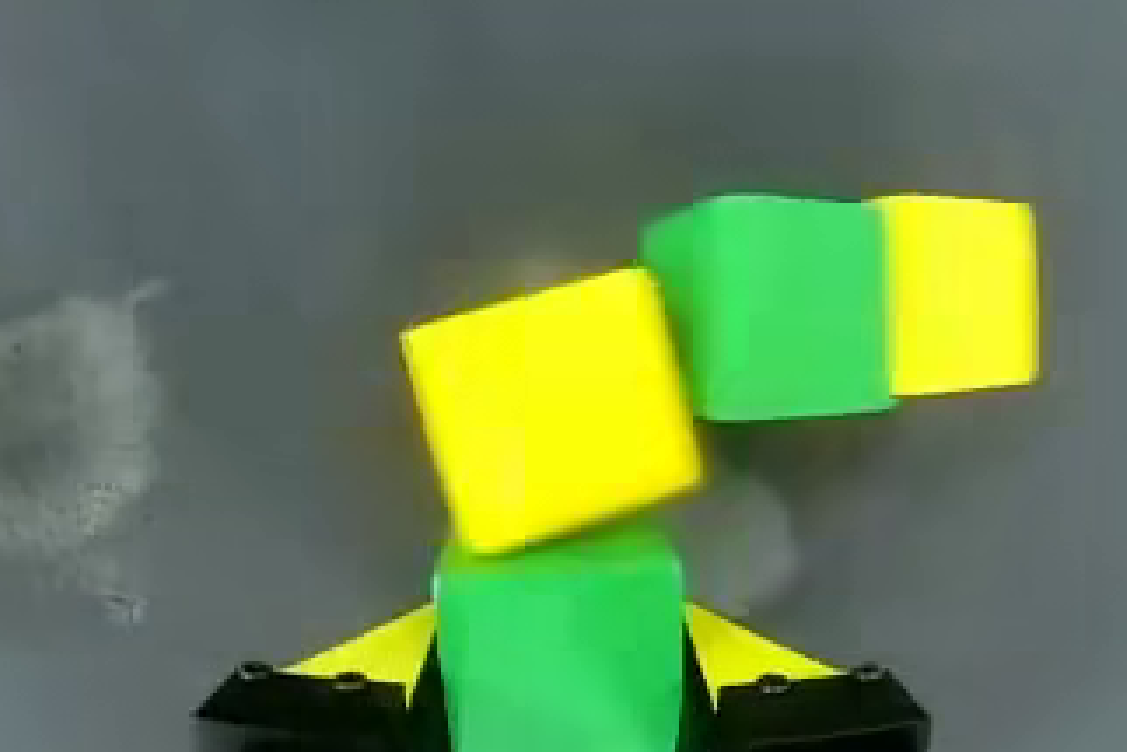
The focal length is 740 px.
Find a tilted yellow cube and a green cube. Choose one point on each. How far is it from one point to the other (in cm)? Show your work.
Tilted yellow cube: at (551, 410), depth ≈ 8.8 cm
Green cube: at (561, 739), depth ≈ 8.6 cm
Gap in the image plane ≈ 4.3 cm
Depth gap = 8.8 - 8.6 = 0.2 cm
Distance = √(gap in the image plane² + depth gap²) = √(4.3² + 0.2²) = 4.3 cm
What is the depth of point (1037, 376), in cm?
13.9
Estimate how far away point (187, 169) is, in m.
0.104
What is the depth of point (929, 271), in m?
0.100
